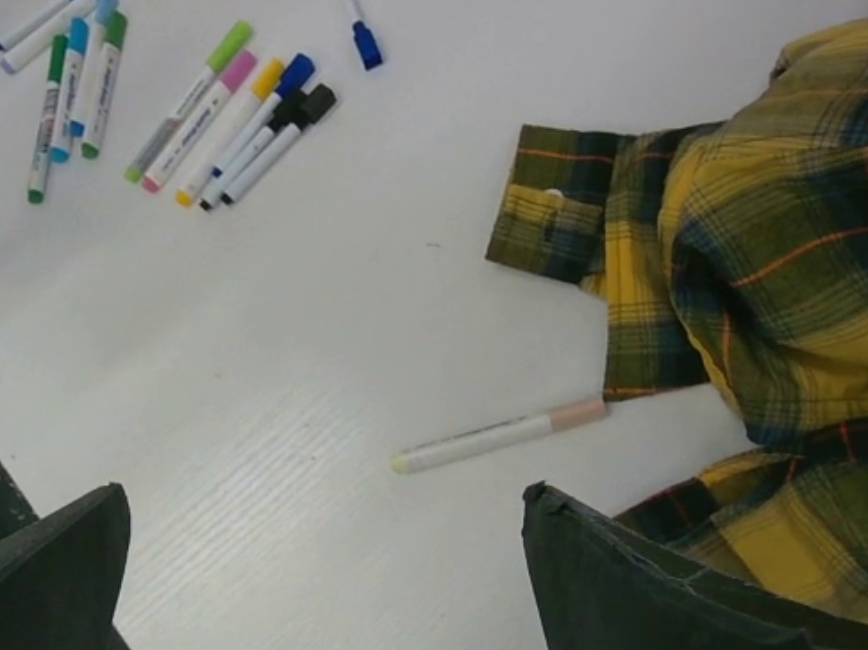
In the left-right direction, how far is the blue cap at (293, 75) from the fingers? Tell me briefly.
2.3 cm to the left, roughly.
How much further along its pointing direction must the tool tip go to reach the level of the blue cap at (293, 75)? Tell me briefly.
40.2 cm in the pointing direction.
